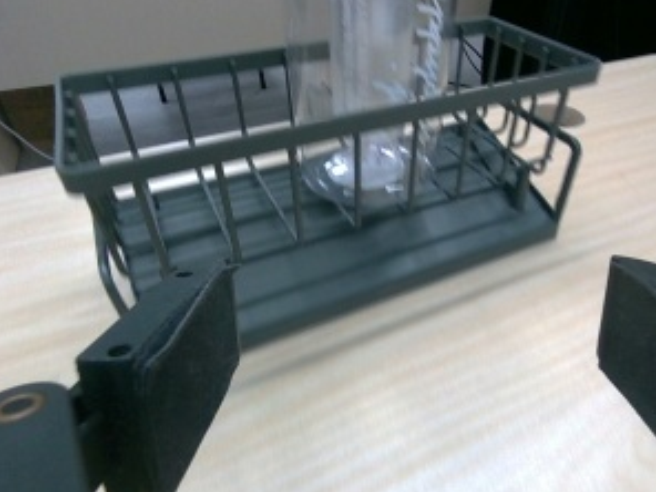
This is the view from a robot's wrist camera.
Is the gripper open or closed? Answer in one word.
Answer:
Open
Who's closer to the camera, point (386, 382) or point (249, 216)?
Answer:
point (386, 382)
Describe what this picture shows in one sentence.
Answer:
A dark wire rack with a clear container standing in it sits on a light wooden surface, with black gripper fingers in the foreground.
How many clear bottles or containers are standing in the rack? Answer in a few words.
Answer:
Just one
